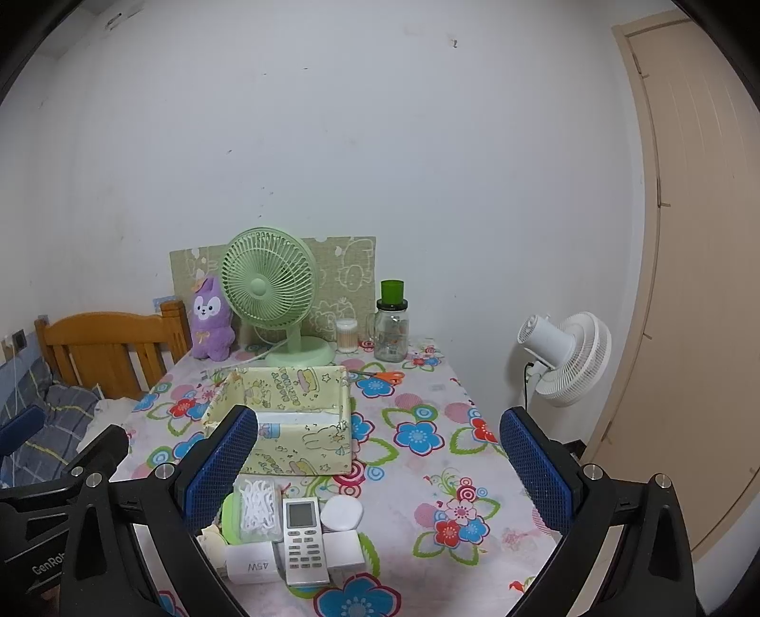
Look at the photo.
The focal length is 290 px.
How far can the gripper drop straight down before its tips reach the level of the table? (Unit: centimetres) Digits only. 24.9
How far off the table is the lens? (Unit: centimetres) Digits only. 32.9
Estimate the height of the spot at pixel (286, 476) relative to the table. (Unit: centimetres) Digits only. 0.0
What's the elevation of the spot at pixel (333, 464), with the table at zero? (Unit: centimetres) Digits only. 3.2
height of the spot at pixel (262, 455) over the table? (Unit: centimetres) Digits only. 5.0
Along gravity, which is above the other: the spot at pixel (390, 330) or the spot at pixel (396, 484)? spot at pixel (390, 330)
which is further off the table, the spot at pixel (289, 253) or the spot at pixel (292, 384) spot at pixel (289, 253)
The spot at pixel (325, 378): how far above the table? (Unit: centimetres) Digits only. 8.0
